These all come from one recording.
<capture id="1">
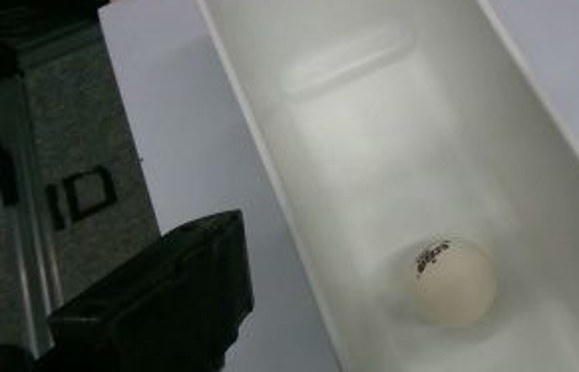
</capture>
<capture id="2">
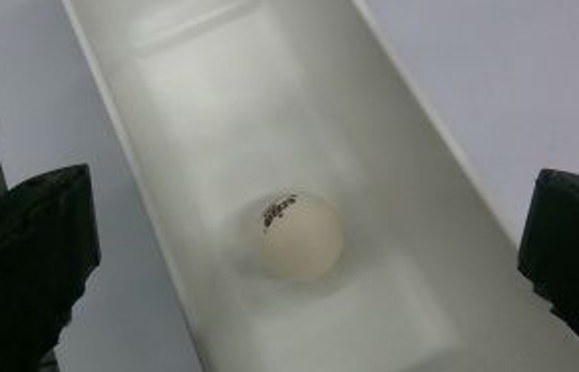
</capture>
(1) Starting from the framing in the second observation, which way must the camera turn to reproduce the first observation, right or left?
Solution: left
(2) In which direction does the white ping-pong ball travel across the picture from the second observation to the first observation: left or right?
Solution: right
